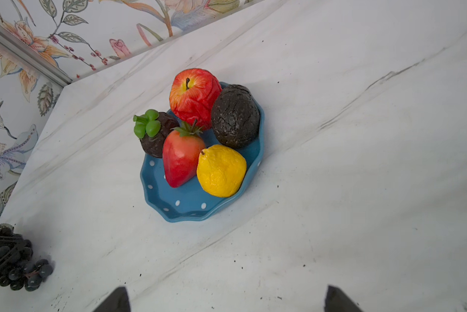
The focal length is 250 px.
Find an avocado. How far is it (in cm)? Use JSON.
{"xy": [235, 112], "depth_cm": 27.5}
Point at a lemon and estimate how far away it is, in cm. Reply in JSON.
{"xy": [221, 161], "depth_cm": 26.9}
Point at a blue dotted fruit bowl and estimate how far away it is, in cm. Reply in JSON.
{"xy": [184, 203], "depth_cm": 33.0}
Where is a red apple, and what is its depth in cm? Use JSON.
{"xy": [196, 88], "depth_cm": 31.1}
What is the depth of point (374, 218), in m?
0.226
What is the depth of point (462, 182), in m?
0.206
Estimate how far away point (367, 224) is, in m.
0.226
